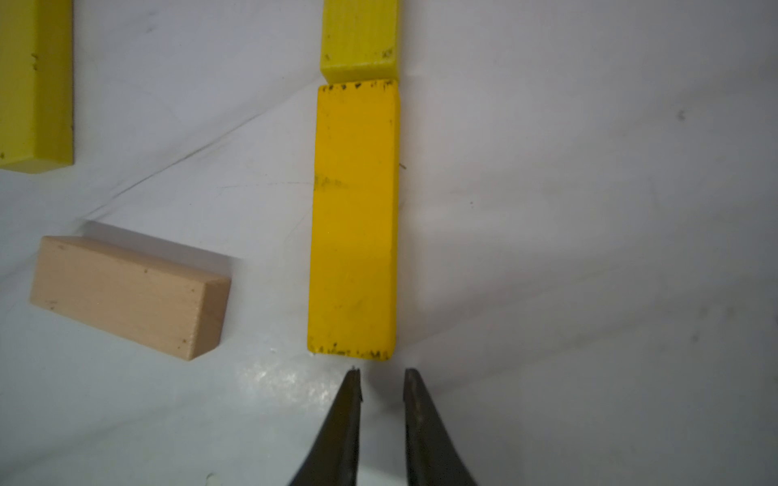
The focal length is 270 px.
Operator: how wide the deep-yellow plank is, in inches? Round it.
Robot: 1 in
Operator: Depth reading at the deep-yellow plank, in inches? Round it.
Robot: 4 in
